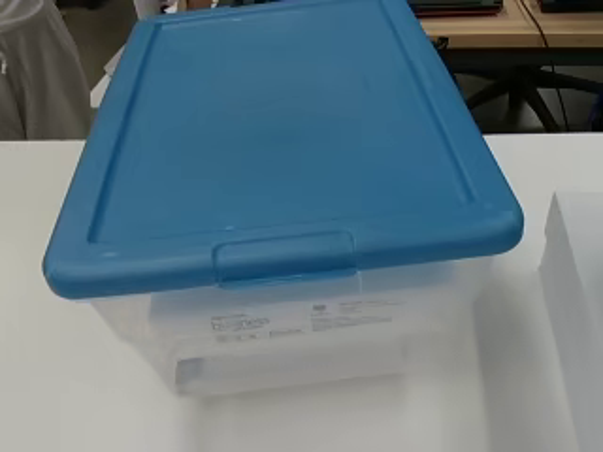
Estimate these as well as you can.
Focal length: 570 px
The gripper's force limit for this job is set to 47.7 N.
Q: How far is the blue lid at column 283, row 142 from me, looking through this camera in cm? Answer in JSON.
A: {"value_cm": 42.7}
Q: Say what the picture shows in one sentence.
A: The picture shows a closed, see-through plastic storage bin with a blue top on a white table.
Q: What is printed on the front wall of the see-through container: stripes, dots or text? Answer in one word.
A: Text
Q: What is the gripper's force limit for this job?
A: 47.7 N
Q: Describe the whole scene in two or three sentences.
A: A clear plastic storage box with a blue lid sits on a white tabletop, with a white object partly visible at the right edge. Behind the table there is a wooden desk surface and the dark base of a chair. Part of someone in light grey clothing seems to be visible at the upper left.
